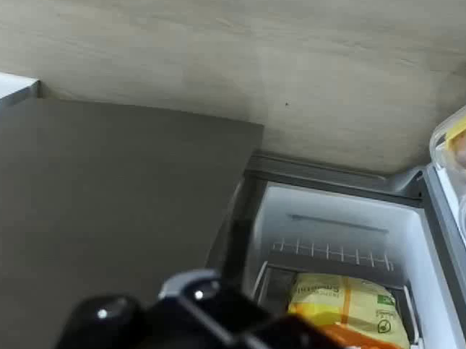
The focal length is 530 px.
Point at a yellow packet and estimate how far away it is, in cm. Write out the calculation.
Pixel: (346, 310)
Edges: (296, 277), (410, 342)
Size in the image = sqrt((410 - 296)^2 + (342 - 277)^2) = 131 px
Real size: about 22.4 cm
Depth = focal length * real size / size in the image = 530 * 22.4 / 131 = 90.6 cm
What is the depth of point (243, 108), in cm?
108.3
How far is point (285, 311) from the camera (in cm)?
91.2
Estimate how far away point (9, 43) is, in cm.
105.6
